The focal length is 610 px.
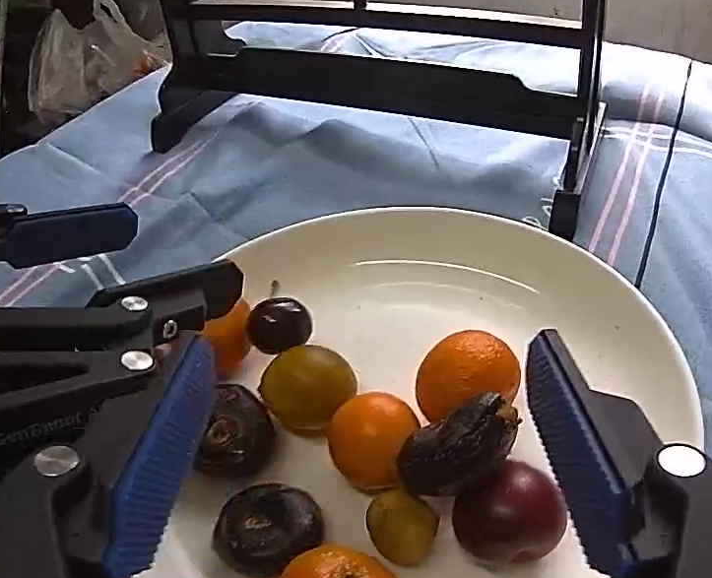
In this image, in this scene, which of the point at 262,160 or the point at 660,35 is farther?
the point at 660,35

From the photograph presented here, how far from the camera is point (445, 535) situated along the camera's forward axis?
22.3cm

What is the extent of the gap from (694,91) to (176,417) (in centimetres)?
52.7

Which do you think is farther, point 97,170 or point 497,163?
point 97,170

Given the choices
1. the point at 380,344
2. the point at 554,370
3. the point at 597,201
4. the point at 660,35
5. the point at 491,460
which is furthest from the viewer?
the point at 660,35

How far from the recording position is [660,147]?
41.3 cm

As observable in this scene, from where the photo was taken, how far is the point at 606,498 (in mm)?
79

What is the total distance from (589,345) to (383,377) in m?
0.099

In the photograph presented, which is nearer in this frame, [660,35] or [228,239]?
[228,239]

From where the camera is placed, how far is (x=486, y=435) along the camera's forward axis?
19.1cm

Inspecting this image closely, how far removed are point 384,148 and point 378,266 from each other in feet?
0.506

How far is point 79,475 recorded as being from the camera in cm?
7.5

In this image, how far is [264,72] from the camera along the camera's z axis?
1.575ft

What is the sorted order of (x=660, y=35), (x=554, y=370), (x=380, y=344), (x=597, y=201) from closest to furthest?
(x=554, y=370) → (x=380, y=344) → (x=597, y=201) → (x=660, y=35)

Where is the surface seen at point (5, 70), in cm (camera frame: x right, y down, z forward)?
(-108.4, -62.2, 154.4)

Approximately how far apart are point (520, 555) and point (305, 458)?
0.103 meters

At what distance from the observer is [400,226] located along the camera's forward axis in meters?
0.331

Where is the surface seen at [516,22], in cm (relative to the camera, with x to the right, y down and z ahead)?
(10.5, -17.0, 35.6)

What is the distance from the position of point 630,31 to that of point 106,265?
37.47 inches

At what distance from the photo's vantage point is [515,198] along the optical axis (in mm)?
394

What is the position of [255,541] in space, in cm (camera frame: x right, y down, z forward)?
(-3.6, 9.3, 20.7)

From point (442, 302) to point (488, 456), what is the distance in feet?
0.430

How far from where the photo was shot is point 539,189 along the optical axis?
1.304ft
